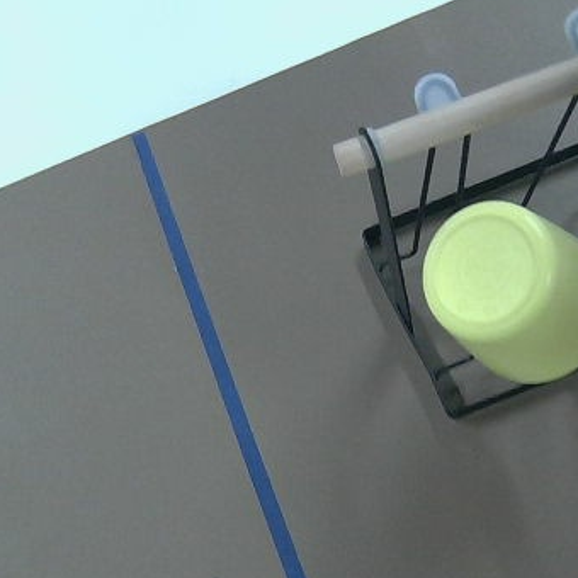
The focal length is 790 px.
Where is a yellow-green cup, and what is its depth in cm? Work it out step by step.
Location: (515, 286)
Opposite edges: (473, 355), (558, 227)
Span in the image = sqrt((558 - 473)^2 + (355 - 227)^2) = 154 px
Real span: about 6.4 cm
Depth = focal length * real span / span in the image = 790 * 6.4 / 154 = 32.8 cm
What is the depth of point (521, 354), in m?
0.345
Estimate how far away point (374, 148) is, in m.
0.319
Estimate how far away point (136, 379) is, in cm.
50.0
